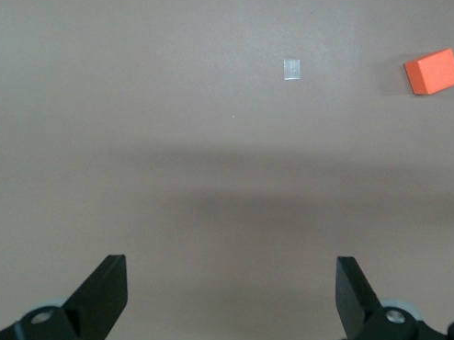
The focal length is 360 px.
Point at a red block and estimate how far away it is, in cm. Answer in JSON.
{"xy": [432, 73], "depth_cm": 48.6}
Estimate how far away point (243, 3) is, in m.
0.519
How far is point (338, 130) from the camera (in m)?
0.538
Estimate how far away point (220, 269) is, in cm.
56.8
